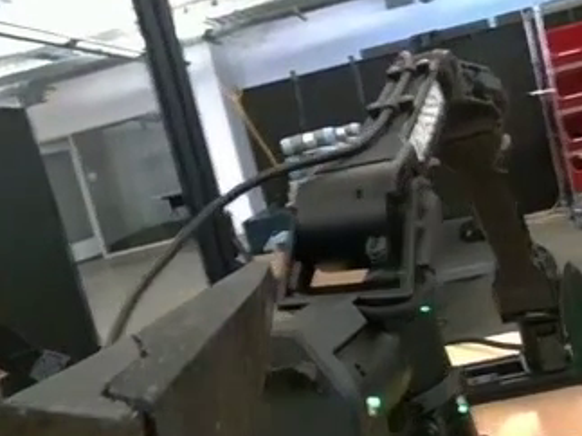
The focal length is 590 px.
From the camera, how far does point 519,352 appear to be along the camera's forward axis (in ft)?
2.359

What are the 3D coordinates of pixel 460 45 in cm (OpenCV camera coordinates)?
(120.1, -122.0, 396.3)

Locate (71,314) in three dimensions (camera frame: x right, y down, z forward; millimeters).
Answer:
(-981, 431, 2787)

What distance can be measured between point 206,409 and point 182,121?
1.832 ft

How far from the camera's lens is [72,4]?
4.031 metres

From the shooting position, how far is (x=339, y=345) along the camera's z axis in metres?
0.258

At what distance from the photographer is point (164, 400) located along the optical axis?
6.4 centimetres

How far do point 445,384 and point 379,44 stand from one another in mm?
4292

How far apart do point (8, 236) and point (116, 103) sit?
2.215 metres

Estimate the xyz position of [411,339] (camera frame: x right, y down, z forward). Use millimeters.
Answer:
(63, 63, 300)

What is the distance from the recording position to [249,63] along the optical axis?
4.597 metres

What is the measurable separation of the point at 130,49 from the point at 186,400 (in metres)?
4.741

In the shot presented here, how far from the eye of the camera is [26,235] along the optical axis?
8.565 ft

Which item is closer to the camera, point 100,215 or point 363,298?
point 363,298

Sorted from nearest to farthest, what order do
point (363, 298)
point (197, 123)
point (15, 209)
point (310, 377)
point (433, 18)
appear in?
point (310, 377)
point (363, 298)
point (197, 123)
point (15, 209)
point (433, 18)

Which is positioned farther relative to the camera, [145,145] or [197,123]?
[145,145]

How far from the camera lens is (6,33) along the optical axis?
4129 mm

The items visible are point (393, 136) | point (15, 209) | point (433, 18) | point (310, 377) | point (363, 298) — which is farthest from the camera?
point (433, 18)

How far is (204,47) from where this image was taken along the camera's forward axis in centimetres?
464.2

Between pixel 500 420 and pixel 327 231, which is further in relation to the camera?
pixel 500 420

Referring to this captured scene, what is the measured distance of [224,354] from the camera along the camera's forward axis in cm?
8.1

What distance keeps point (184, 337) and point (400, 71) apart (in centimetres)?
41.0

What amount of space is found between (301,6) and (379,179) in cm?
445.4
